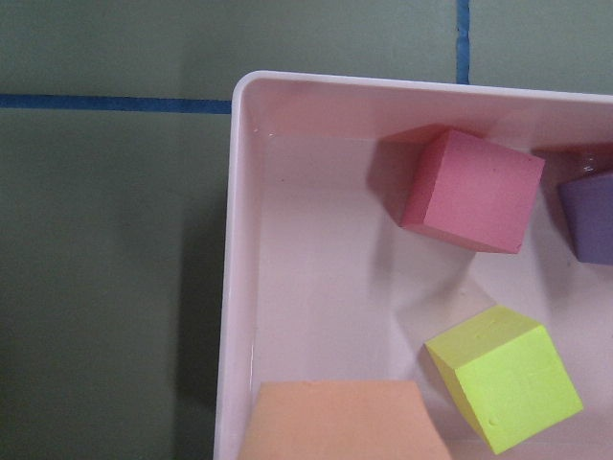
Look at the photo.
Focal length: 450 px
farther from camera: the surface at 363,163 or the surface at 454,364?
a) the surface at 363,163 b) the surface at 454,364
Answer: a
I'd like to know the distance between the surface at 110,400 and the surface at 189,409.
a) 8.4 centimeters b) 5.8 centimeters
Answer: b
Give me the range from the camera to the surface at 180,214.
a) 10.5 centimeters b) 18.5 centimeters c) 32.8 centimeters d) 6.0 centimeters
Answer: c
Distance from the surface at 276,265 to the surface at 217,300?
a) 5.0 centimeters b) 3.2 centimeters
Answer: a
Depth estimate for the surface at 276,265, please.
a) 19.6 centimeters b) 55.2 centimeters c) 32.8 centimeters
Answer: c
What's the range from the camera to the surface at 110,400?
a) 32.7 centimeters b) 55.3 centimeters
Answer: a
